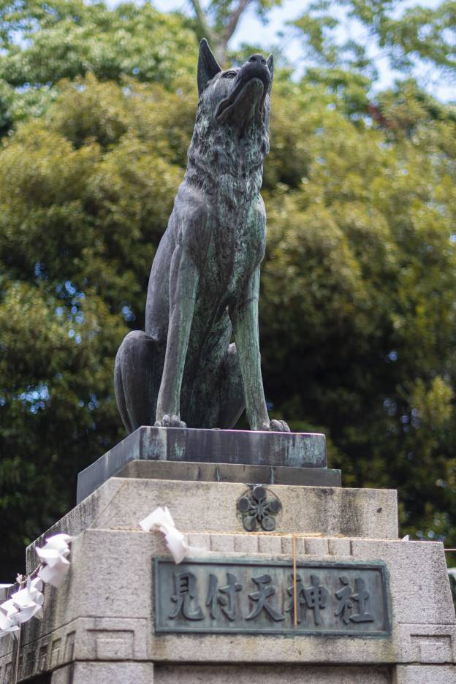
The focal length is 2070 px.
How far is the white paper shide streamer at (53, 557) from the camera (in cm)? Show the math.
Endpoints: (57, 534), (53, 586)
True span ~ 25.6 cm
Span in pixels = sqrt((57 - 53)**2 + (586 - 534)**2) = 52 px
Distance = focal length * true span / span in pixels = 2070 * 25.6 / 52 = 1019.1 cm
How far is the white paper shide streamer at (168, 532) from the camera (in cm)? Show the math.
Endpoints: (147, 515), (187, 554)
True span ~ 26.7 cm
Span in pixels = sqrt((187 - 147)**2 + (554 - 515)**2) = 56 px
Distance = focal length * true span / span in pixels = 2070 * 26.7 / 56 = 986.9 cm
